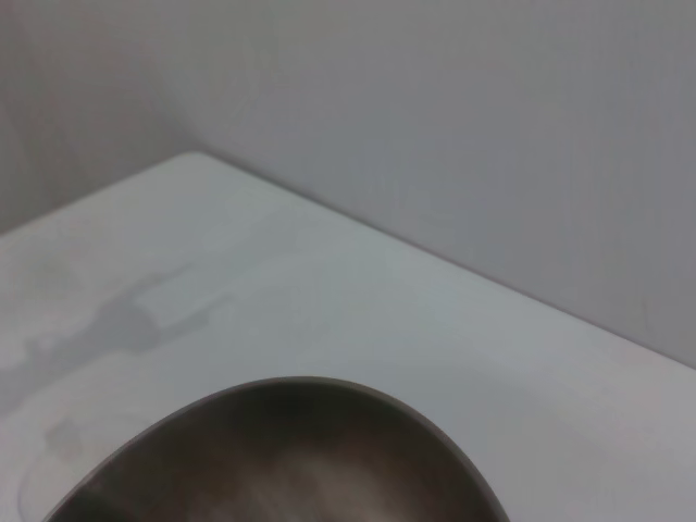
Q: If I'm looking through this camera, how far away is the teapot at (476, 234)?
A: I can't tell, because I don't see any teapot.
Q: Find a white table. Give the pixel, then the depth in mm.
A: (219, 262), 608 millimetres
